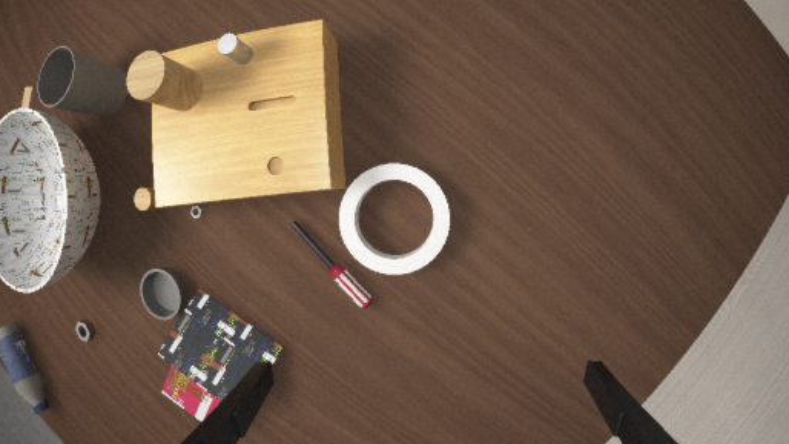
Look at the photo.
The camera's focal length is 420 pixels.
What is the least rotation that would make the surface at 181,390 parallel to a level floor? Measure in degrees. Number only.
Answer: 0
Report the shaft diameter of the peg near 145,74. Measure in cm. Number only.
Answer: 4
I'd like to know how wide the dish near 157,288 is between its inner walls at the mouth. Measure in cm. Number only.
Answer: 5
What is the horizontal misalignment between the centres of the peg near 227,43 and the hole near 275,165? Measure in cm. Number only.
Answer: 11
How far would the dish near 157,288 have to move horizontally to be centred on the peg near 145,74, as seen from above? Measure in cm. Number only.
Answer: 22
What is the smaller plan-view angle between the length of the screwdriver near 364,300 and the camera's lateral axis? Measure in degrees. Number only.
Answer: 47
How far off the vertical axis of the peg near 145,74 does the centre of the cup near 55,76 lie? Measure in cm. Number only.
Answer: 17
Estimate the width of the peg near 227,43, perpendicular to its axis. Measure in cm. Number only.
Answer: 2
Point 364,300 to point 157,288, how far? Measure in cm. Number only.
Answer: 26
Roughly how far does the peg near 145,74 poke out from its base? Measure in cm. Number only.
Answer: 7
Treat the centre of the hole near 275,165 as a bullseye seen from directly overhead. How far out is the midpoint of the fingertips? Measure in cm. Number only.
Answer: 16
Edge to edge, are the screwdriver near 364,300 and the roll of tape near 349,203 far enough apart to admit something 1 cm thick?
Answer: yes
